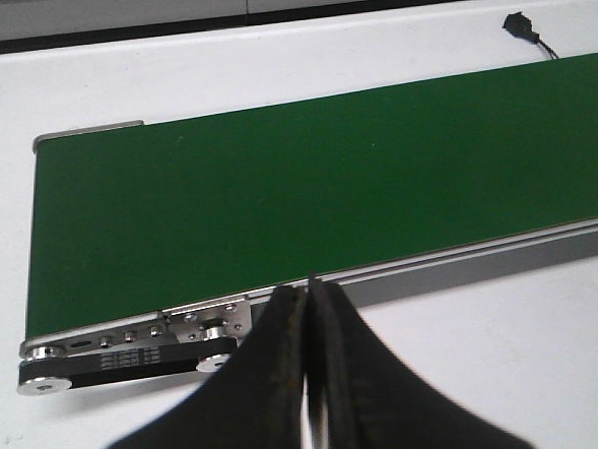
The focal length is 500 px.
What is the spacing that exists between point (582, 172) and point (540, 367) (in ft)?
0.466

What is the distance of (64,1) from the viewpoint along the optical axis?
482 millimetres

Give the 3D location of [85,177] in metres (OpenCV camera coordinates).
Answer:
(-0.148, -0.033, 0.347)

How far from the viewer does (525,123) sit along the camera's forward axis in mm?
380

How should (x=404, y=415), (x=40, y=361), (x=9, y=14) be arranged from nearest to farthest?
(x=404, y=415) → (x=40, y=361) → (x=9, y=14)

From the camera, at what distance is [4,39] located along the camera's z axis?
1.649 ft

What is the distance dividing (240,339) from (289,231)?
93 mm

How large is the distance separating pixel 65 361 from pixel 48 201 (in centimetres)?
11.2

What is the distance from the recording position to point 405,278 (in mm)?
390

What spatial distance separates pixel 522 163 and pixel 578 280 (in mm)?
109

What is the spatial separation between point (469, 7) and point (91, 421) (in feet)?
1.797

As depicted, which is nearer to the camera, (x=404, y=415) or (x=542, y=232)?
(x=404, y=415)

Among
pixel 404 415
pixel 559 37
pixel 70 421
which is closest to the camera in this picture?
pixel 404 415

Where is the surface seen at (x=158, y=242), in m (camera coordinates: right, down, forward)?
(-0.090, 0.011, 0.322)

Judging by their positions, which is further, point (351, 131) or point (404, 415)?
point (351, 131)

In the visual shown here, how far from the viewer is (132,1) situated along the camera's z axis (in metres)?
0.497

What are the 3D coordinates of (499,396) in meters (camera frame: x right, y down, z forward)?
(0.137, 0.118, 0.348)

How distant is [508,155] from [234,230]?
207 millimetres

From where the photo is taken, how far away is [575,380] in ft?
1.161

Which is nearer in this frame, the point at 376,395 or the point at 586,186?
the point at 376,395

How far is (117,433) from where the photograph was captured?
33.2 cm

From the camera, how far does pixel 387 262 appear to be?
1.051 feet

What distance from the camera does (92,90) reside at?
0.482m
